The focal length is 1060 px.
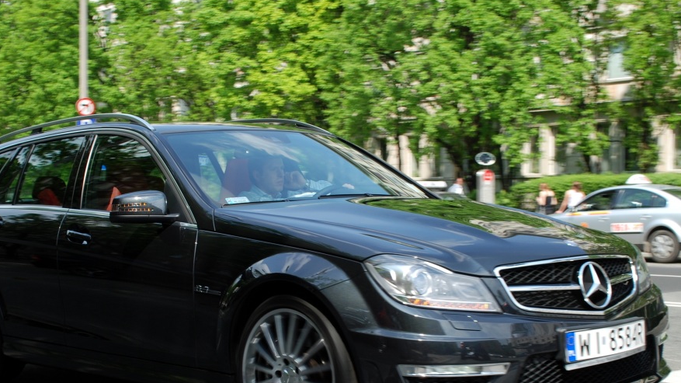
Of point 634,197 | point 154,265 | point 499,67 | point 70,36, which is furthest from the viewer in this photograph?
point 70,36

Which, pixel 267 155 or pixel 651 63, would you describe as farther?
pixel 651 63

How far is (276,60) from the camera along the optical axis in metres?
37.6

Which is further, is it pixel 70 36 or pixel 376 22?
pixel 70 36

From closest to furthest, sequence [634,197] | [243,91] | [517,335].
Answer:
[517,335] < [634,197] < [243,91]

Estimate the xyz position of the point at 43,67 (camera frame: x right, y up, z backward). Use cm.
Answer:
(-1267, 530, -4578)

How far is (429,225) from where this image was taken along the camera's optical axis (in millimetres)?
4930

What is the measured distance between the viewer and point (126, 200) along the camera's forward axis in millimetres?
5444

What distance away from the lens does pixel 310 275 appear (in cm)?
466

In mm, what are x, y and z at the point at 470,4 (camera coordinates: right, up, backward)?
(3855, 5557, -31551)

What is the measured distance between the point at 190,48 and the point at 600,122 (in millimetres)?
17082

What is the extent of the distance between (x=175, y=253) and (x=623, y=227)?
56.4 feet

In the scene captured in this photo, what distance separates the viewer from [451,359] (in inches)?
171

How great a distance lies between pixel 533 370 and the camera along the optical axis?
4476 mm

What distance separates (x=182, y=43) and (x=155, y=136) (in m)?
38.3

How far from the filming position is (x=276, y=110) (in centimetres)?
3785

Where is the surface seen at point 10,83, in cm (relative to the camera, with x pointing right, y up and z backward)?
(-1493, 488, -4852)

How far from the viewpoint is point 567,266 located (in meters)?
4.69

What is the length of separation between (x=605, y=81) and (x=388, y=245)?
32.6m

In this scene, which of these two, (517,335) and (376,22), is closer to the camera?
(517,335)

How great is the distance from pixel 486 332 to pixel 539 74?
92.3ft

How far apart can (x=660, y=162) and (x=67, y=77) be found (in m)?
24.7

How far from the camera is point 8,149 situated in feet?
24.2
